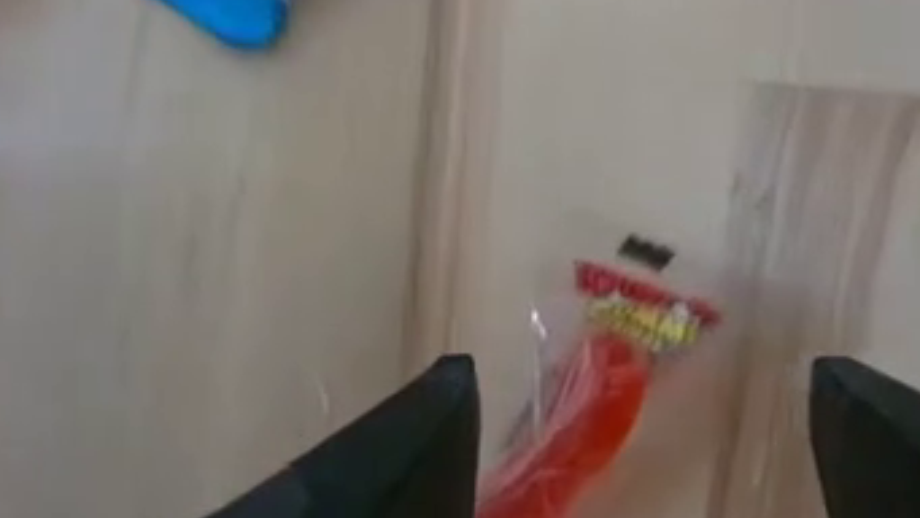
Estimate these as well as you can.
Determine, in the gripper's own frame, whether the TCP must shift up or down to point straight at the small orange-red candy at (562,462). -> It's down.
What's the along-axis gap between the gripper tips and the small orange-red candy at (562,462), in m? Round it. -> Around 0.03 meters to go.
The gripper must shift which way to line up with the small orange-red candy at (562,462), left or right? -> Confirmed: left.
